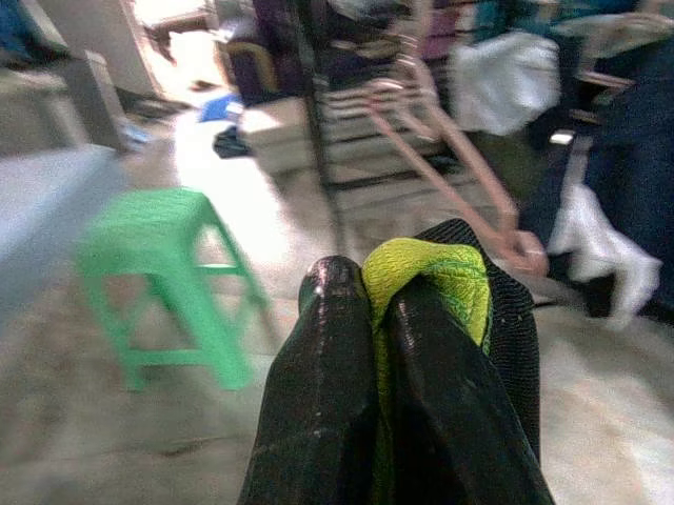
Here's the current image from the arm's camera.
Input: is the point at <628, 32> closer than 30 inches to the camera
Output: Yes.
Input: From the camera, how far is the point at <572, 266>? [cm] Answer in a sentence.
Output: Measured from the camera, the point at <572, 266> is 42.6 centimetres away.
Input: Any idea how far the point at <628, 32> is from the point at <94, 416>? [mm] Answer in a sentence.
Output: distance from the point at <628, 32> to the point at <94, 416> is roughly 1167 millimetres
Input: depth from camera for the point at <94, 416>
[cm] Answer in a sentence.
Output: From the lens, the point at <94, 416> is about 97.6 centimetres away.
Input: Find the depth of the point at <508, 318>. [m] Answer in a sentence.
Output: The point at <508, 318> is at a depth of 0.110 metres.
